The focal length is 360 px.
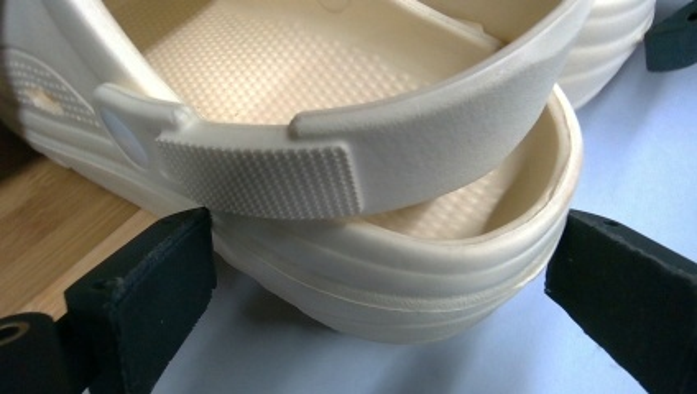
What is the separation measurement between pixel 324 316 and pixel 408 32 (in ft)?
0.44

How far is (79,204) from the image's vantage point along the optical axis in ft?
0.46

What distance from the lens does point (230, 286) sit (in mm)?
123

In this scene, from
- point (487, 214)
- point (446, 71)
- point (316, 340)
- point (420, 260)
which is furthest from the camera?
point (446, 71)

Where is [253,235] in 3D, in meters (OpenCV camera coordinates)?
(-0.022, 0.009, 0.081)

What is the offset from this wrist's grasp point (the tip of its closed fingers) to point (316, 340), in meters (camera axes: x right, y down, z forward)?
(-0.021, 0.042, 0.010)

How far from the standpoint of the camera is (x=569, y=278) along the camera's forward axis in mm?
82

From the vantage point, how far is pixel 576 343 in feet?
0.41

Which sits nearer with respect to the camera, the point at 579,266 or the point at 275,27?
the point at 579,266

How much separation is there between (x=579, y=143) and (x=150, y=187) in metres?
0.11

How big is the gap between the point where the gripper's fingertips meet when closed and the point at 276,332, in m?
0.05

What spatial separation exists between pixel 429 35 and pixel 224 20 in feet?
0.33

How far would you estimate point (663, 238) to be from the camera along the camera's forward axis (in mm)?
143

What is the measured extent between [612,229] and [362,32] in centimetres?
13.6

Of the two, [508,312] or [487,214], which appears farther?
[508,312]

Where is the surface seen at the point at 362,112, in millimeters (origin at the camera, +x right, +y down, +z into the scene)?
(2, -13, 54)

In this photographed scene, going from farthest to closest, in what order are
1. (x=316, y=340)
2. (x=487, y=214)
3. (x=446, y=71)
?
1. (x=446, y=71)
2. (x=316, y=340)
3. (x=487, y=214)

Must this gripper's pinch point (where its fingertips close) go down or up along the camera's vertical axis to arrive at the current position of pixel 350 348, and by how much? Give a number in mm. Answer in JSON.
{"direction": "down", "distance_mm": 45}

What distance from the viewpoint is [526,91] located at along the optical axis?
0.06 m

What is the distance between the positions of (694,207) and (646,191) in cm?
1.8

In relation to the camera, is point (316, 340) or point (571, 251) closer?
point (571, 251)

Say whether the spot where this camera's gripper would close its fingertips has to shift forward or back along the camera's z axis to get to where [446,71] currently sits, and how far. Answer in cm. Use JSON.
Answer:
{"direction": "forward", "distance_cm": 4.5}

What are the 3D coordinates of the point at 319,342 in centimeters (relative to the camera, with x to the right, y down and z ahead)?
(-1.0, 5.0, 12.3)

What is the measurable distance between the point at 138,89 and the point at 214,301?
0.08m

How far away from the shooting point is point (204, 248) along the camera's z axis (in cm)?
8.1

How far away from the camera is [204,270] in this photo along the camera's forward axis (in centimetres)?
8.2

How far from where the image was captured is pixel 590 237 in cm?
7.6
